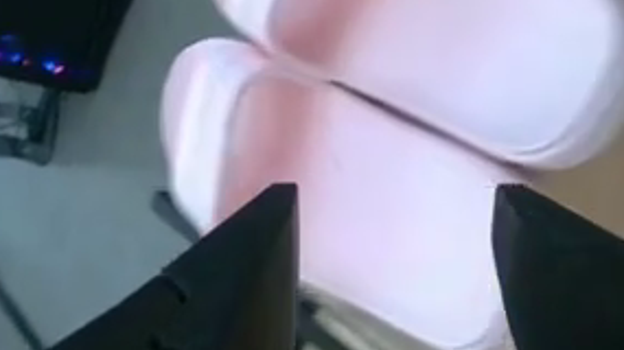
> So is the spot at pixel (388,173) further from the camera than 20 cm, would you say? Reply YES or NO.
YES
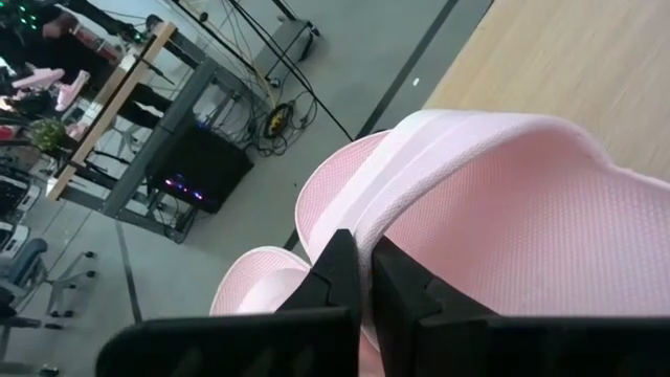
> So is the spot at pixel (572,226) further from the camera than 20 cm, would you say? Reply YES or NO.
NO
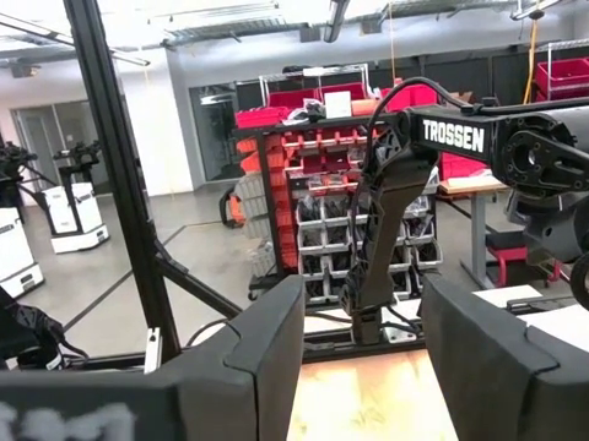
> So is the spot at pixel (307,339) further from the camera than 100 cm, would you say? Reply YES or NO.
NO
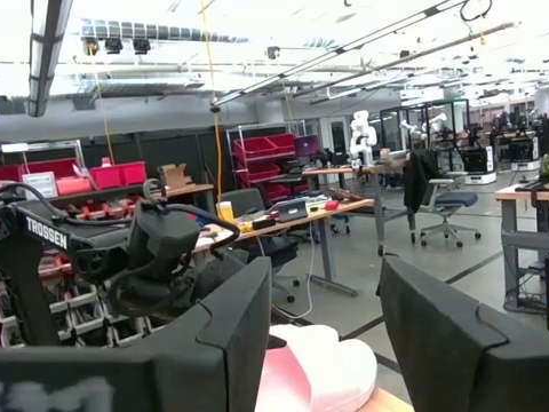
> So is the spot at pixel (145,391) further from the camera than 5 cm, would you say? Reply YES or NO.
NO
